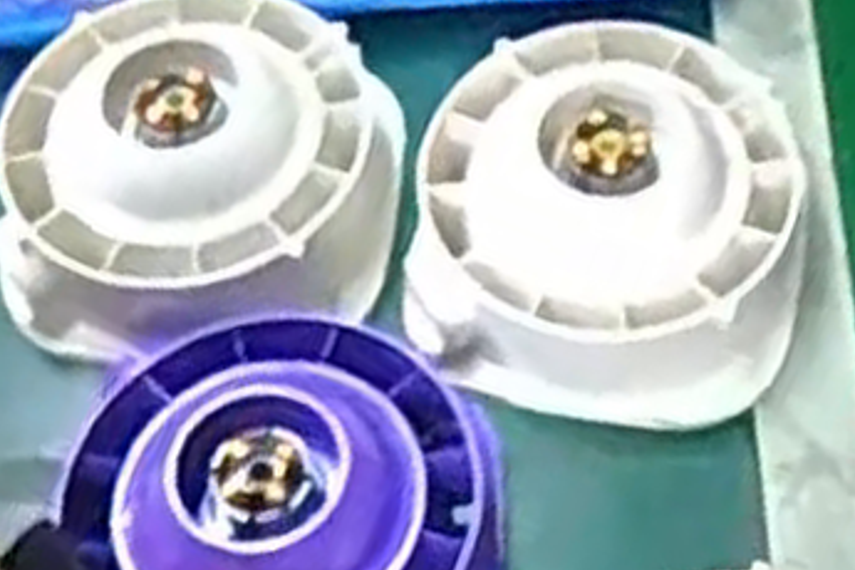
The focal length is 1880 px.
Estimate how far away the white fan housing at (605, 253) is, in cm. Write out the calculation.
Edges: (605, 21), (605, 424)
Real size ~ 14.1 cm
Size in the image = 424 - 21 = 403 px
Depth = focal length * real size / size in the image = 1880 * 14.1 / 403 = 65.8 cm
